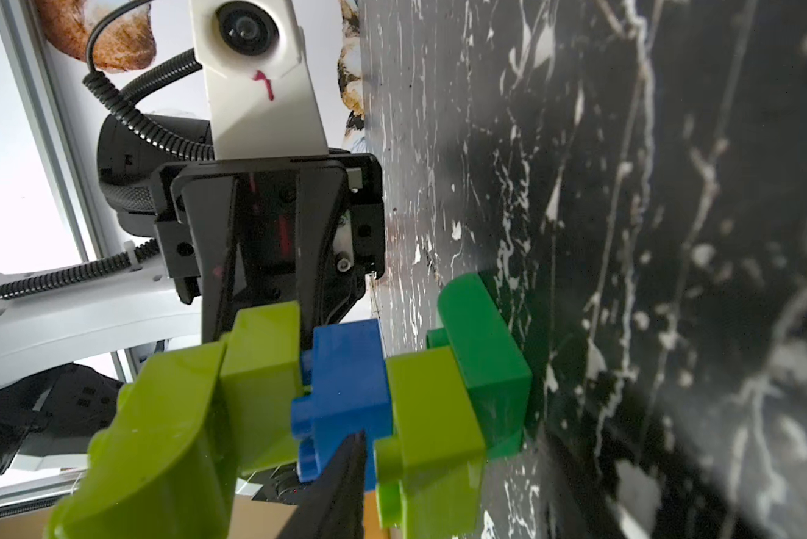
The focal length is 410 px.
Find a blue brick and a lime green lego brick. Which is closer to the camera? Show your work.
Blue brick: pixel (344, 407), depth ≈ 9.7 cm
Lime green lego brick: pixel (141, 524), depth ≈ 7.6 cm
Comparison: 7.6 < 9.7
Answer: lime green lego brick
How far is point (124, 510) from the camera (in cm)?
7.4
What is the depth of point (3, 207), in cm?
62.9
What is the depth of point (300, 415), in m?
0.098
